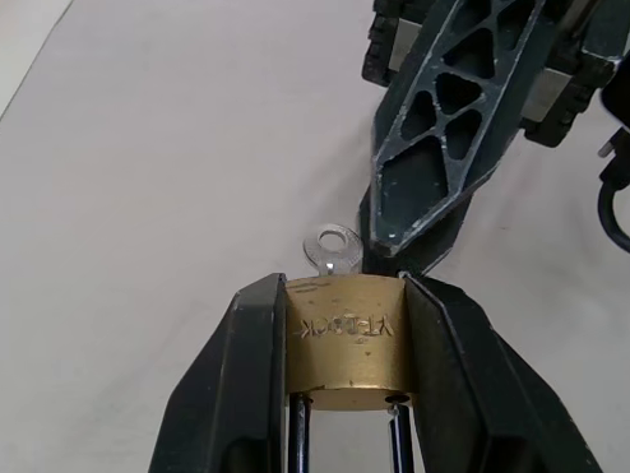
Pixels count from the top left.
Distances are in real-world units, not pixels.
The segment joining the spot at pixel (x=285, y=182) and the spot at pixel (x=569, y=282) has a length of 14cm.
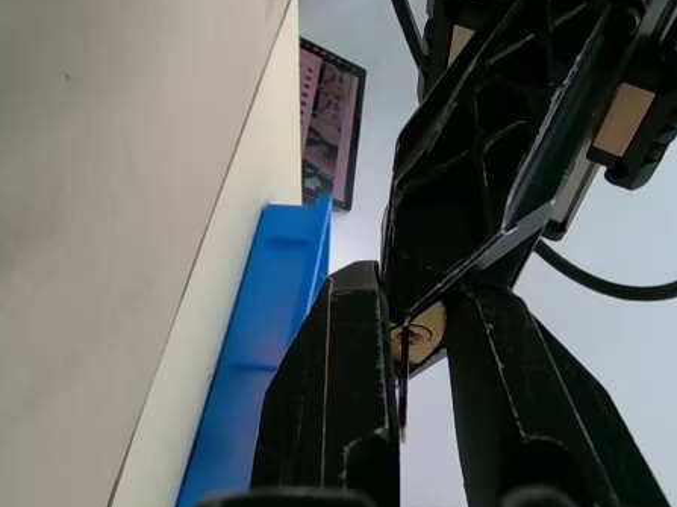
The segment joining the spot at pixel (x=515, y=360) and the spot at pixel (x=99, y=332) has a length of 20cm.
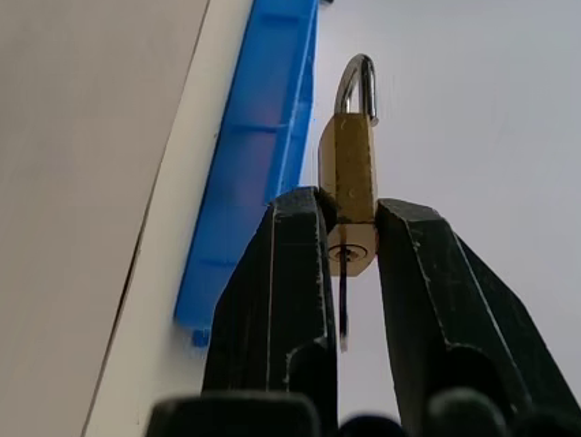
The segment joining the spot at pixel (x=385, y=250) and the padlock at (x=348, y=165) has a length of 2cm.
